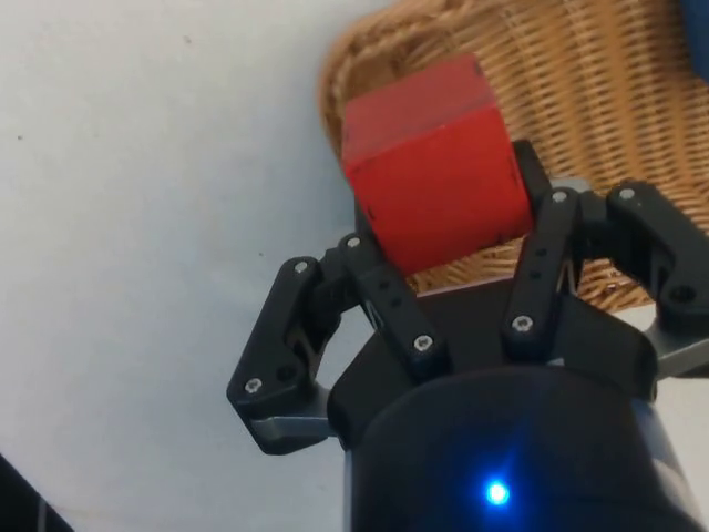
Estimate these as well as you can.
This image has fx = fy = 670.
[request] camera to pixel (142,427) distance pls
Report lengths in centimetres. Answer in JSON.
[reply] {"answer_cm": 51.8}
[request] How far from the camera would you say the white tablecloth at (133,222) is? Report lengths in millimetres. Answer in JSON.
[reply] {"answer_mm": 405}
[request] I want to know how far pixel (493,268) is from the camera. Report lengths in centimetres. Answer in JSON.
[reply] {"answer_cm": 38.5}
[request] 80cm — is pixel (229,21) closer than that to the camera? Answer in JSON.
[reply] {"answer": true}
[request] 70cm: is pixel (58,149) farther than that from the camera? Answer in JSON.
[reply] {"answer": false}
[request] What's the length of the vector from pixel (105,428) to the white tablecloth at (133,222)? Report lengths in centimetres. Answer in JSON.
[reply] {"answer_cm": 19.7}
